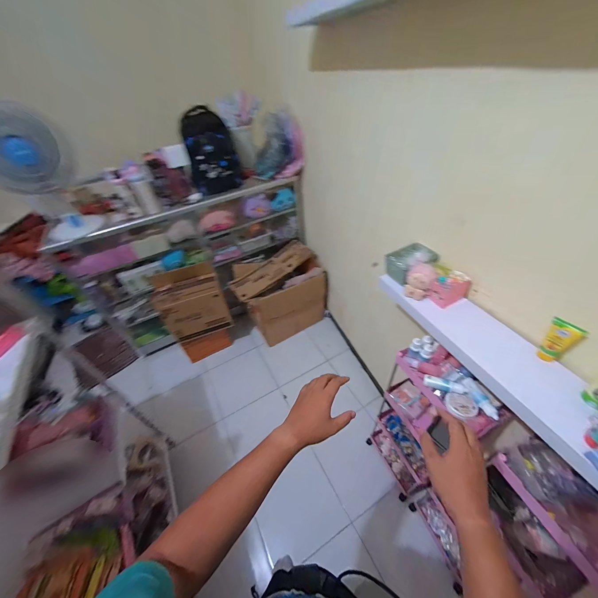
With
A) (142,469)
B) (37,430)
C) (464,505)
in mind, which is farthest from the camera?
(142,469)

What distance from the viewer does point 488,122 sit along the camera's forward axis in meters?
0.82

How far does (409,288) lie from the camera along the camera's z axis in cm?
79.9

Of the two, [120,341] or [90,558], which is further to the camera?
[120,341]

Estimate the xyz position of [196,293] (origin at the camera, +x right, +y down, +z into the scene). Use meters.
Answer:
(-0.607, -0.035, 1.486)

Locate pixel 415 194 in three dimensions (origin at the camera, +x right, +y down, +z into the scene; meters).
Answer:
(0.465, -0.417, 1.004)

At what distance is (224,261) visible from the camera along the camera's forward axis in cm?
181.5

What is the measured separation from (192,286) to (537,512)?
1577mm

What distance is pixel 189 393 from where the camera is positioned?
1.78m

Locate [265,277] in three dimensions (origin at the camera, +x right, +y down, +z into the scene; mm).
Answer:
(-238, -156, 1793)

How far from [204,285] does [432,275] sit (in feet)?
4.04

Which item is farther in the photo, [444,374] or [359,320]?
[359,320]

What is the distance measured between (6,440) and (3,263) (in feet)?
5.25

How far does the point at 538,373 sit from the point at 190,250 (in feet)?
5.83

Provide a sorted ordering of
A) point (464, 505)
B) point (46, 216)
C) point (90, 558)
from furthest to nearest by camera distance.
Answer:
point (46, 216), point (90, 558), point (464, 505)

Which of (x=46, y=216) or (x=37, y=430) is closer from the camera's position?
(x=37, y=430)

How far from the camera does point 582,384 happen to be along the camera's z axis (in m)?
0.53

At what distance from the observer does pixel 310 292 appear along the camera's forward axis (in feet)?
5.90

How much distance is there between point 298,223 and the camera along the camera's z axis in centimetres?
190.7

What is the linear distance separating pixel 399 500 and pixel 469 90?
168.9cm

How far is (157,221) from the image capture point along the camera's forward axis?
143.0 centimetres

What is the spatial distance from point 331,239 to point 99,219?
4.809ft

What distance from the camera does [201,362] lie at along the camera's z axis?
1.87m
